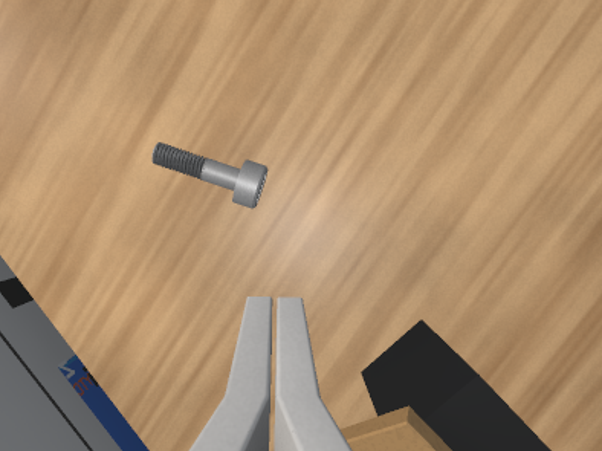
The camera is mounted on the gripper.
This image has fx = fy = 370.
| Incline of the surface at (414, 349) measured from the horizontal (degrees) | 90° |
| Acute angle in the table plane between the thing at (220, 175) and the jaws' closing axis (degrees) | 17° |
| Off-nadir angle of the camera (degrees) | 5° |
